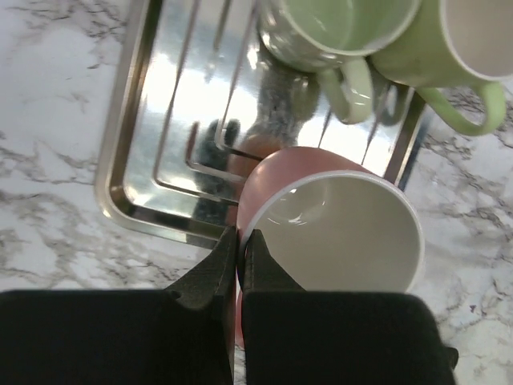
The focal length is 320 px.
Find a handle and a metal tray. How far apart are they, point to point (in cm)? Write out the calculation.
Handle: at (351, 106), depth ≈ 19.5 cm
Metal tray: at (200, 90), depth ≈ 25.6 cm
Difference across the image ≈ 11.0 cm
Depth difference = 25.6 − 19.5 = 6.1 cm
Distance = √(difference across the image² + depth difference²) = √(11.0² + 6.1²) = 12.6 cm
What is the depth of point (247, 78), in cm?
25.8
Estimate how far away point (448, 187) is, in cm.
30.2
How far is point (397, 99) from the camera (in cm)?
27.6
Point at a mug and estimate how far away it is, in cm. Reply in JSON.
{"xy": [473, 42], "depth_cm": 22.7}
